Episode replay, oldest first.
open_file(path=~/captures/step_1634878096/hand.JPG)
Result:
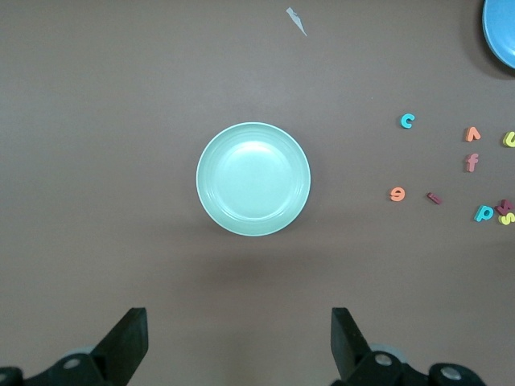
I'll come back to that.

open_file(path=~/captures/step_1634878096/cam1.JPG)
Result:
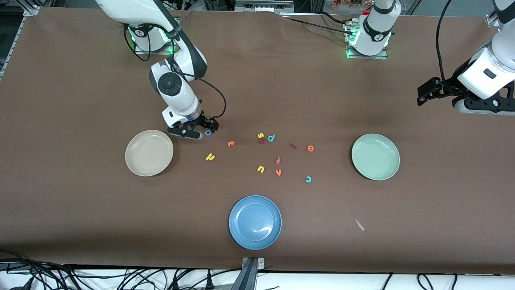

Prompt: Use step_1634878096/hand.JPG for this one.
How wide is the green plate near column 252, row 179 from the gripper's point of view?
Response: ~197 mm.

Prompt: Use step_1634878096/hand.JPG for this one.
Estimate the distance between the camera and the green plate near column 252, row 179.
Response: ~557 mm.

